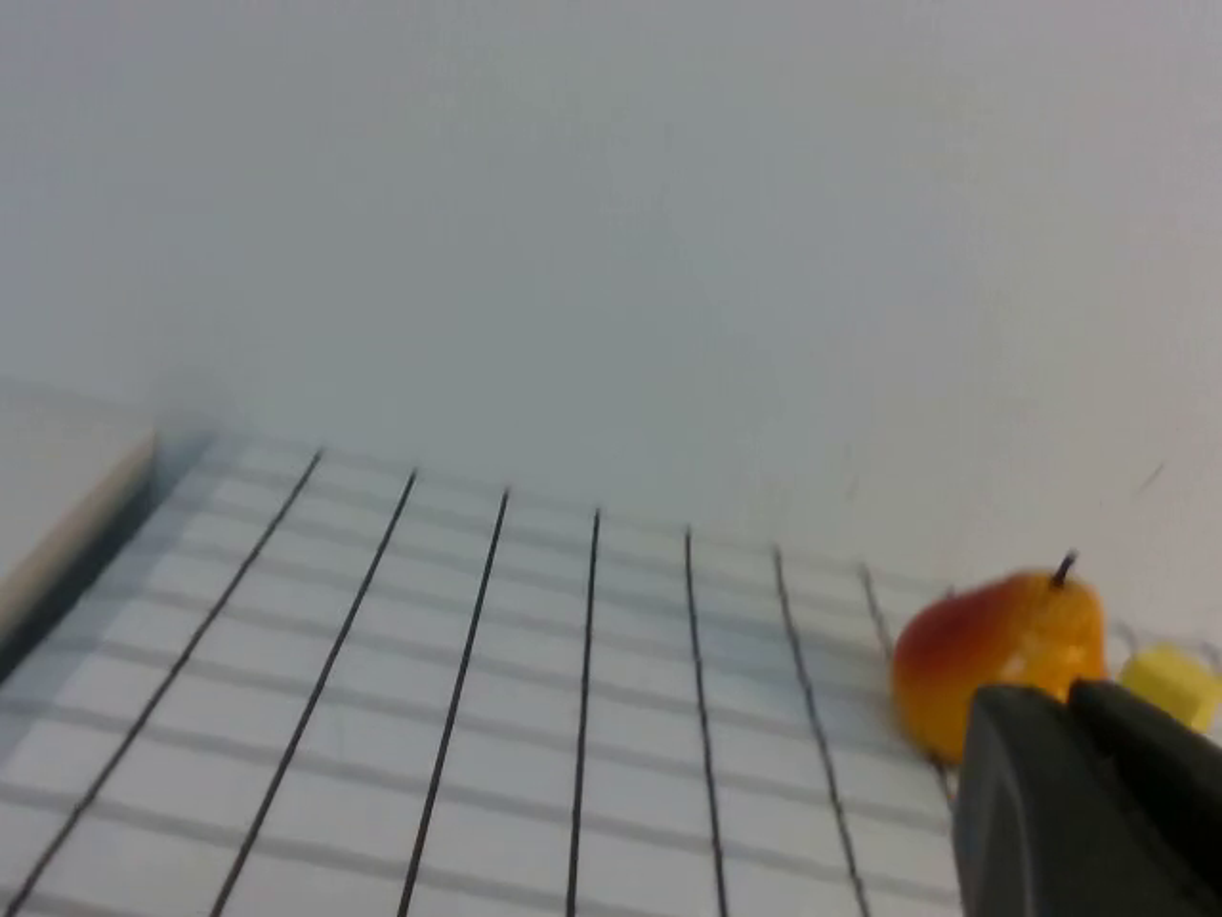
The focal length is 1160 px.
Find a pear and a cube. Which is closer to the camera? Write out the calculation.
Pear: pixel (986, 650), depth ≈ 46.1 cm
Cube: pixel (1169, 684), depth ≈ 52.4 cm
Compare the depths: 46.1 < 52.4
Closer to the camera: pear
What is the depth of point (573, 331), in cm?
58.3
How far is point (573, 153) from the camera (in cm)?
54.3
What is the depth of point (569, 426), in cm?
60.8
